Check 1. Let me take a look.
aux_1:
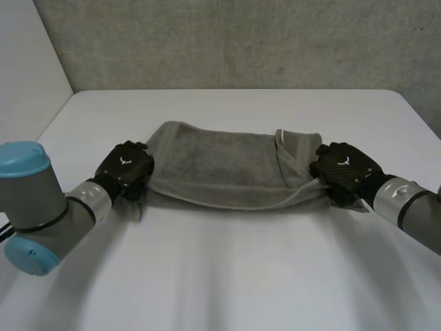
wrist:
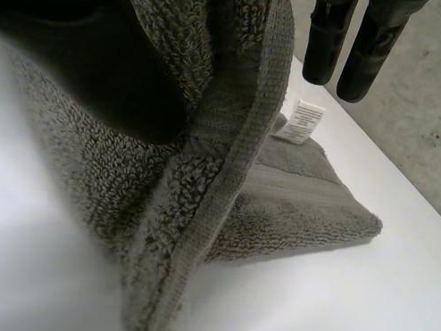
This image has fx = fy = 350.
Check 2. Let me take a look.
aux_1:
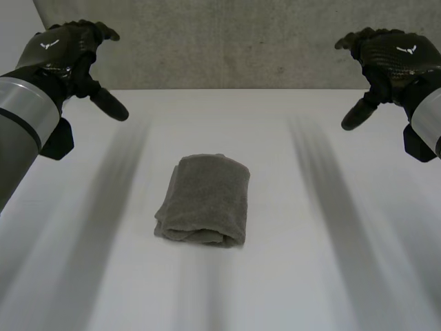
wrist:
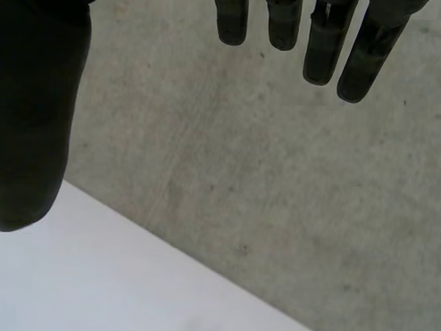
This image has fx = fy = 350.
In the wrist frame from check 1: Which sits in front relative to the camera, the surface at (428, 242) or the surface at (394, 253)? the surface at (394, 253)
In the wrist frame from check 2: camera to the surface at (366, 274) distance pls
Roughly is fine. about 632 mm
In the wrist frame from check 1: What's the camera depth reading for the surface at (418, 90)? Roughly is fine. about 578 mm
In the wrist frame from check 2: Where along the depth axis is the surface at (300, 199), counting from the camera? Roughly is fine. about 660 mm
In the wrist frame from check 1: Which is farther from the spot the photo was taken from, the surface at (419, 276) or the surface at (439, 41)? the surface at (439, 41)
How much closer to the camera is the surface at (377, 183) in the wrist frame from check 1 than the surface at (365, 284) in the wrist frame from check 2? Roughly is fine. 131 mm
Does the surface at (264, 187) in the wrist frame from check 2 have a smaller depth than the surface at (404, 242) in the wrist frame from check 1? nope
